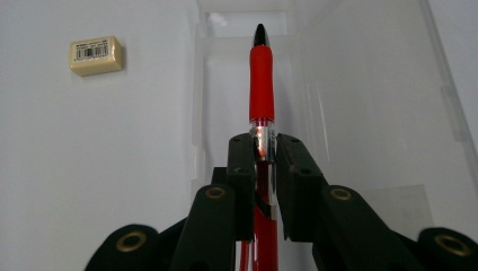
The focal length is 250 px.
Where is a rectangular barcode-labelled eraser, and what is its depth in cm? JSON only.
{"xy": [95, 53], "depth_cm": 17.3}
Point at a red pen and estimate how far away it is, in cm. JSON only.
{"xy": [260, 103], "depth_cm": 9.6}
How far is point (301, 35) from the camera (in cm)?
19.0
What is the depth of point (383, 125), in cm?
16.8
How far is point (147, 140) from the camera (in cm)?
16.8
